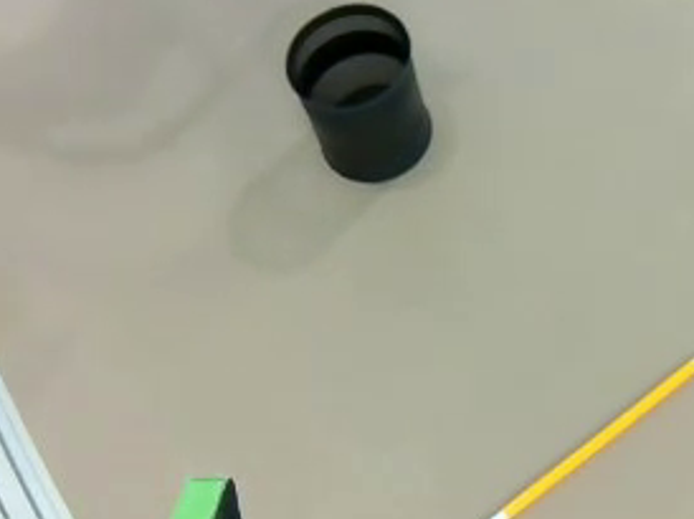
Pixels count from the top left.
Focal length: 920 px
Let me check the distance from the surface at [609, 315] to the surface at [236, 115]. Roughly 31.7 centimetres.
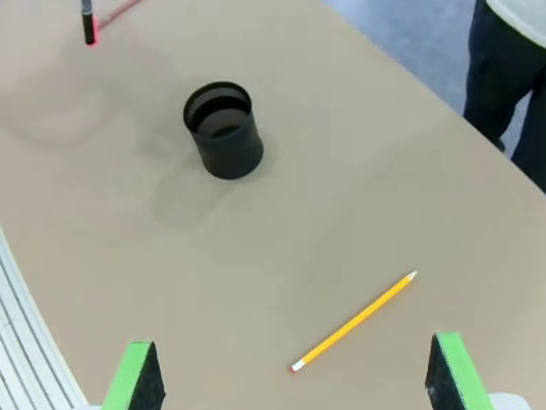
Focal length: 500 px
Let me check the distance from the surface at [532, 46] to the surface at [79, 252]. Roughly 84.0 centimetres.
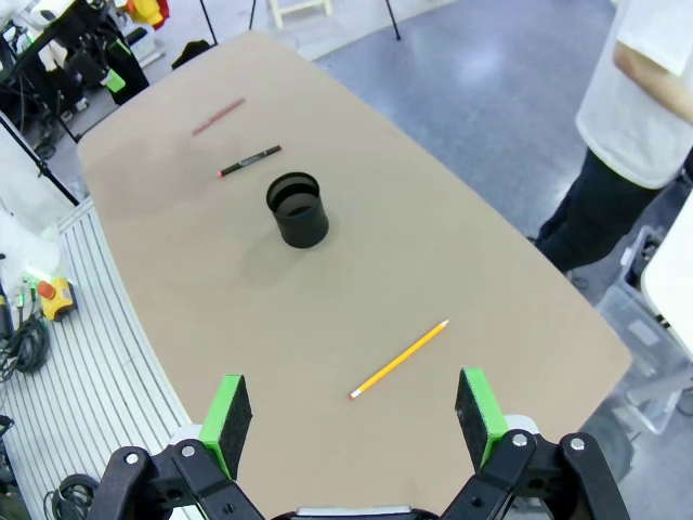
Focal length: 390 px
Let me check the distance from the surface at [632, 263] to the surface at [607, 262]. Roughly 16.5 centimetres.
